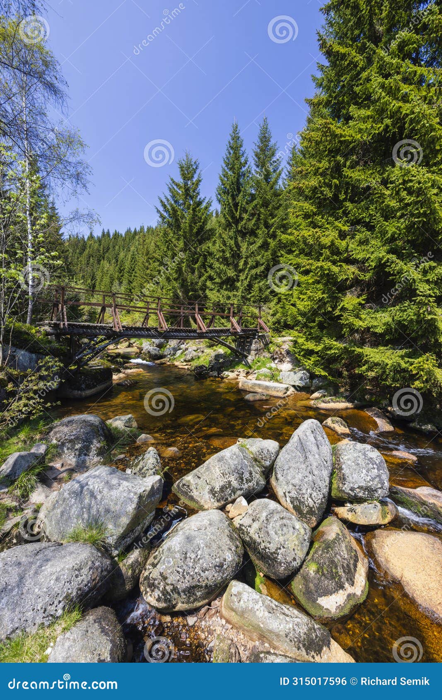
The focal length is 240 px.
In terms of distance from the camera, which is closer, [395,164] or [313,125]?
[395,164]

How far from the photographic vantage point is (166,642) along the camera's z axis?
274 centimetres

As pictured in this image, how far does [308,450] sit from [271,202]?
61.1 ft

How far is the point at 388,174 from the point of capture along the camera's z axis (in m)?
7.19

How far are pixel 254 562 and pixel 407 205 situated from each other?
28.9 ft

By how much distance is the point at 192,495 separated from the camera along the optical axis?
14.9ft

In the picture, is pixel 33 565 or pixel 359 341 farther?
pixel 359 341

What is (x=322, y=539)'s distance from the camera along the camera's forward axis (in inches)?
141

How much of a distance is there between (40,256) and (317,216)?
1003cm

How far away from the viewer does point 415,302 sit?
21.4 feet

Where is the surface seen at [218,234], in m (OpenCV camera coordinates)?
(-0.23, -8.99, 18.56)

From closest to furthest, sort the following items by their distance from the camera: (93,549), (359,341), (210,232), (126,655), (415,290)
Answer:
(126,655), (93,549), (415,290), (359,341), (210,232)

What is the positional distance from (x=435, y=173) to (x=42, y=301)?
1297 cm

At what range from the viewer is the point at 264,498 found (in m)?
4.04

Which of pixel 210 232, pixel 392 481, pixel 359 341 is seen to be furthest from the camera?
pixel 210 232

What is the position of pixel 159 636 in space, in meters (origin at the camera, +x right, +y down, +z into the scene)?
(-0.72, 3.33, 2.79)

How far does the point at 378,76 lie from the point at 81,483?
42.0 ft

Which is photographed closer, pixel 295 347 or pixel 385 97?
pixel 385 97

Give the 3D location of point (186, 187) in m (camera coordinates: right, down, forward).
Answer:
(-3.06, -14.48, 21.30)

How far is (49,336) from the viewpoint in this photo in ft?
32.3

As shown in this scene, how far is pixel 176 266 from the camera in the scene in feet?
69.3

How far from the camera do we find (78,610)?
2574 mm

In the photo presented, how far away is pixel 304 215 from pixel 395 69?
14.5 feet
